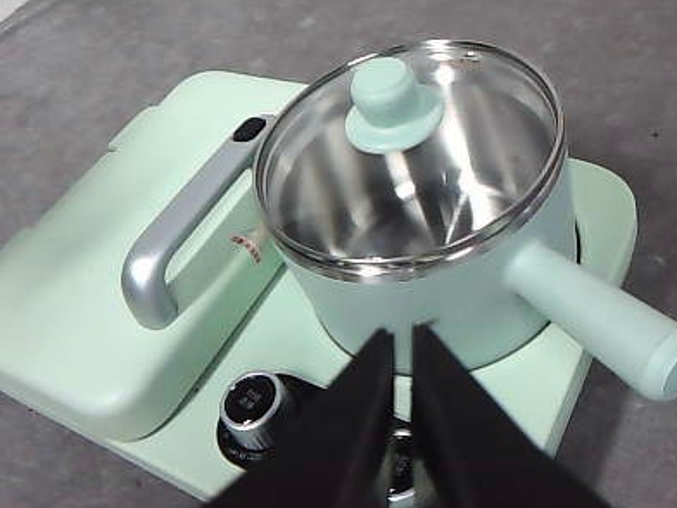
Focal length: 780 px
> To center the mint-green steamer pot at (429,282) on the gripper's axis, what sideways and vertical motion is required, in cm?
Move 1.3 cm to the right and 9.7 cm down.
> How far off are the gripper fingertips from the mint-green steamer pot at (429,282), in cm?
The gap is 21.6 cm.
